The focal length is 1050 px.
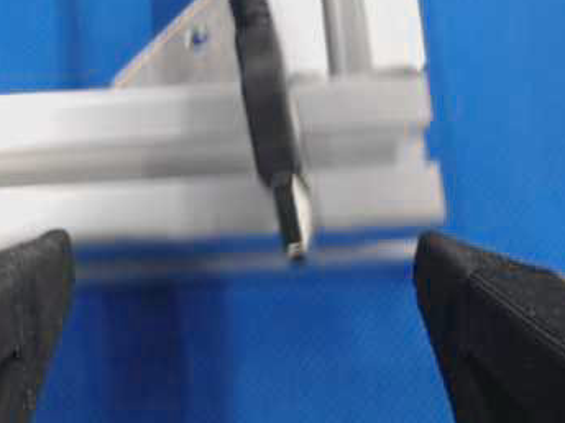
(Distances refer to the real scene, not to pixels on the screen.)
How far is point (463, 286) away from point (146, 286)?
0.09 metres

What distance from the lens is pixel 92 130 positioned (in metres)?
0.19

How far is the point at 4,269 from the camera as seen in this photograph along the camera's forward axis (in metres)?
0.13

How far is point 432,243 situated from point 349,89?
5.8cm

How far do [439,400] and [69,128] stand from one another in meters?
0.09

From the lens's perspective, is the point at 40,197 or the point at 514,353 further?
the point at 40,197

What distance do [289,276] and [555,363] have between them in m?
0.11

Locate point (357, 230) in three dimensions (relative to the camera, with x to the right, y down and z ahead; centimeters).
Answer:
(1.4, 0.4, 19.6)

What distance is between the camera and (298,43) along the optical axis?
0.679ft

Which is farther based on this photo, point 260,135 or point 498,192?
point 498,192

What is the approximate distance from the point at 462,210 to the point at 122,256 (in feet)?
0.24

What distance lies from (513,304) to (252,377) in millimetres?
97

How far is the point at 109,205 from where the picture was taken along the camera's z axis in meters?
0.19

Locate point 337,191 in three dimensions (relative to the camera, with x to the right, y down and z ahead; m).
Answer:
(0.010, -0.004, 0.195)

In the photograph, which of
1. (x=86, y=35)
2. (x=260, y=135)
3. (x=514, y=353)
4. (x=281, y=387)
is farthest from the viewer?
(x=86, y=35)

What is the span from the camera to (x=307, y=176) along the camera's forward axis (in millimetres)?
195

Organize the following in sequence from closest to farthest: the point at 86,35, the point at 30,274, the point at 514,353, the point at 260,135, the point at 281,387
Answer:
the point at 514,353 → the point at 30,274 → the point at 260,135 → the point at 281,387 → the point at 86,35

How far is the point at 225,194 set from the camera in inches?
7.58

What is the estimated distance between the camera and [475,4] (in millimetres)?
240

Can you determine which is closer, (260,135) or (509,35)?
(260,135)

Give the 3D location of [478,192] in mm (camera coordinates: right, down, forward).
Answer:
(42, -4, 224)

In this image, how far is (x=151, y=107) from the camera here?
197 mm

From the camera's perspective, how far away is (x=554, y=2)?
242 mm
